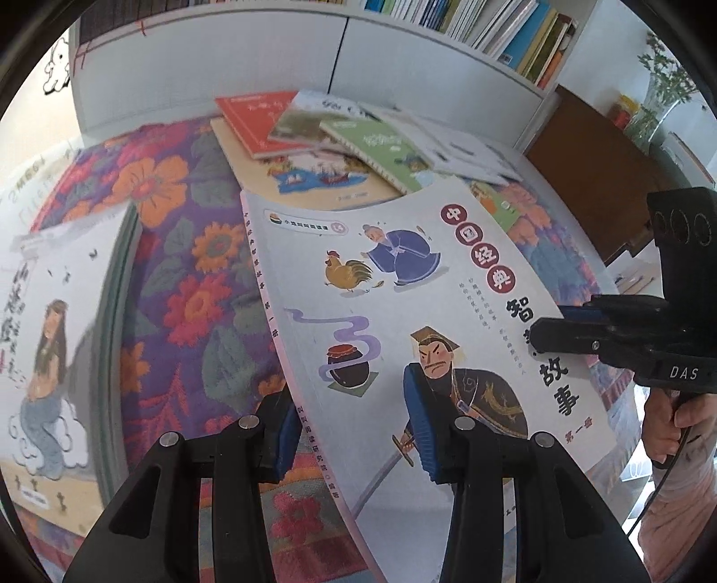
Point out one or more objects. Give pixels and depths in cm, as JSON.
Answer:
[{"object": "flowered table", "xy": [187, 287], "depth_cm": 15.7}, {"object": "white storybook", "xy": [403, 287], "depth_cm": 15.5}]

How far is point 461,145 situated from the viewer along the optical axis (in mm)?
366

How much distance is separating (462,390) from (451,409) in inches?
2.21

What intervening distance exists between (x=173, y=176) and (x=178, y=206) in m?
0.051

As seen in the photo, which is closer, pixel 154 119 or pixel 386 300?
pixel 386 300

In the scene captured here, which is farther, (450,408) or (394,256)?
(394,256)

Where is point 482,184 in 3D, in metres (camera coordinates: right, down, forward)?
(0.170, -0.154, 0.319)

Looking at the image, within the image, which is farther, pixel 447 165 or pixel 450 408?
pixel 447 165

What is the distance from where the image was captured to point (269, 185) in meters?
0.212

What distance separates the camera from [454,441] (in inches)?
2.73

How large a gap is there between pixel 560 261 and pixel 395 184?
252mm

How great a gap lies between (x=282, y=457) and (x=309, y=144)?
0.273 m

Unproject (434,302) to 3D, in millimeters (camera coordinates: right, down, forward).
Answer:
(45, 2, 153)

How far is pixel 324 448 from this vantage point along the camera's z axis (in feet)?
0.312

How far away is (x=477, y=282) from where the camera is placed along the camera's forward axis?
15.7 centimetres

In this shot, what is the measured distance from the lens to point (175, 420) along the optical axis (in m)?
0.117

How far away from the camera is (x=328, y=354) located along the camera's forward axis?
0.120m

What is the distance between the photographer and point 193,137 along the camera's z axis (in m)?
0.243
